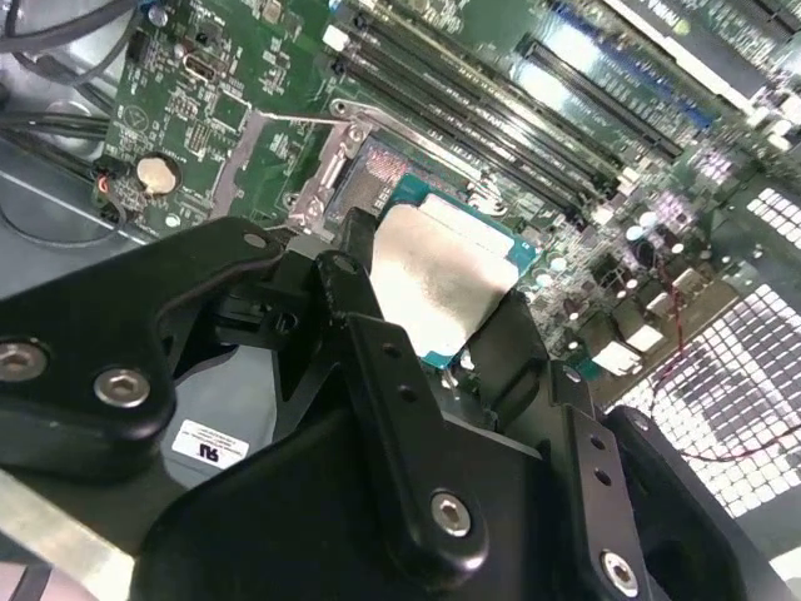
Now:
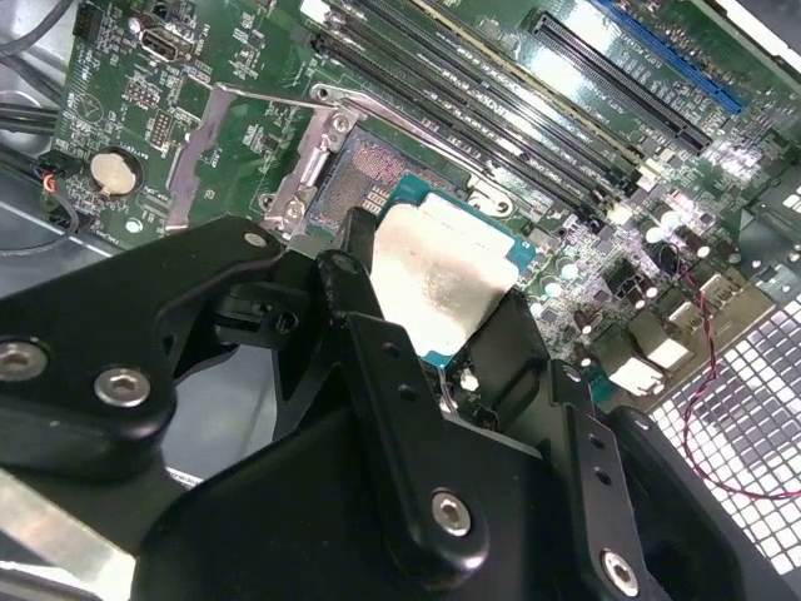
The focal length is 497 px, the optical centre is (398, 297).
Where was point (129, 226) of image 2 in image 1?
[168, 220]
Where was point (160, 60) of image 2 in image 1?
[199, 79]
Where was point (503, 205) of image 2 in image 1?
[499, 205]
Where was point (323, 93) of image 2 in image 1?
[341, 106]
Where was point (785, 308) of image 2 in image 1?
[746, 299]
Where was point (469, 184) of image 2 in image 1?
[469, 187]
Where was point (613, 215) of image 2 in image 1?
[596, 216]
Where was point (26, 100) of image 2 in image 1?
[80, 110]
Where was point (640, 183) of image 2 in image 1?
[619, 188]
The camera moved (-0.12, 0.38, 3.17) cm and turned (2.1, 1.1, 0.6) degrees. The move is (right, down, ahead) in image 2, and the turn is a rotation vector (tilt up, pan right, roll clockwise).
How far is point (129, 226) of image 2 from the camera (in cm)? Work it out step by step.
Match in image 1: (168, 220)
Lens distortion: small
Without the rotation = (168, 220) rotated by (-2.1, -1.1, -0.6) degrees = (157, 240)
Shift in x = 157 - 129 = 28 px
Pixels from centre = 157 - 398 = -241 px
Depth = (focal length * move right - pixels from centre * move ahead) / shift = (497 * (-0.12) - (-241) * 3.17) / 28 = (-59.64 - (-763.97)) / 28 = 704.33 / 28 = 25.2 cm
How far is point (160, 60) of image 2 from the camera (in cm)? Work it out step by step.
Match in image 1: (199, 79)
Lens distortion: small
Without the rotation = (199, 79) rotated by (-2.1, -1.1, -0.6) degrees = (189, 101)
Shift in y = 101 - 60 = 41 px
Pixels from centre = 101 - 297 = -196 px
Depth = (focal length * move down - pixels from centre * move ahead) / shift = (497 * 0.38 - (-196) * 3.17) / 41 = (188.86 - (-621.32)) / 41 = 810.18 / 41 = 19.8 cm
